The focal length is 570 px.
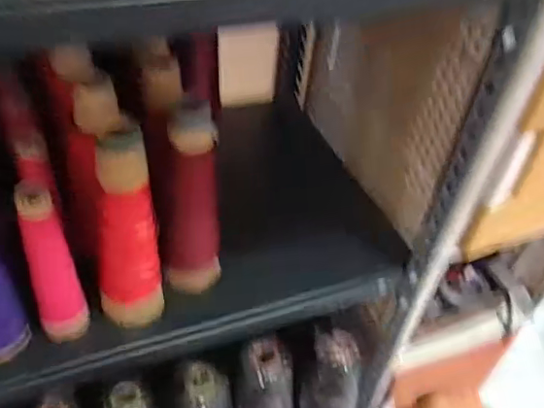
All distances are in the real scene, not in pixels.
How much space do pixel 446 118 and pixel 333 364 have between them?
378mm

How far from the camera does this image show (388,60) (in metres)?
0.720

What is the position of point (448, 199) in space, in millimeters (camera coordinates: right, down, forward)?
(196, -5, 635)

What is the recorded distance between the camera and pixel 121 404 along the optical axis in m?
0.727

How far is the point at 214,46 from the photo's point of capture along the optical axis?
28.81 inches

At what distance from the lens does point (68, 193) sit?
578 mm

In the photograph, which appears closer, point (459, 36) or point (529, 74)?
point (529, 74)

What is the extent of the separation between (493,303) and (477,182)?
16.01 inches

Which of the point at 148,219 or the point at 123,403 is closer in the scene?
the point at 148,219

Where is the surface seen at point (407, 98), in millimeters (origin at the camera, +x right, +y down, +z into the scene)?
(168, -131, 706)

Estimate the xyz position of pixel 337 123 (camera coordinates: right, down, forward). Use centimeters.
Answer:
(10.0, -12.2, 86.6)

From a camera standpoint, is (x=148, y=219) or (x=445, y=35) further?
(x=445, y=35)

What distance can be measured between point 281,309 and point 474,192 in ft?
0.878

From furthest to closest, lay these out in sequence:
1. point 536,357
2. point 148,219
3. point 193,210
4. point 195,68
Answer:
point 536,357, point 195,68, point 193,210, point 148,219

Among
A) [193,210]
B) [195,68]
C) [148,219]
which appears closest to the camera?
[148,219]

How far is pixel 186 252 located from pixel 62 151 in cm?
16.5

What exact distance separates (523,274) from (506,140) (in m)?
0.467

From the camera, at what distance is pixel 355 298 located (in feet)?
2.297

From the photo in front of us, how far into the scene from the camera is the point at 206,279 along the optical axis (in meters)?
0.627

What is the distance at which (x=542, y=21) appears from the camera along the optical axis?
1.662 feet

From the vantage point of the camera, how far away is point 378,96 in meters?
0.756

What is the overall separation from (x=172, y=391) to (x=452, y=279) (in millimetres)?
507

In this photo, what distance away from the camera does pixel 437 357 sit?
88.8 cm
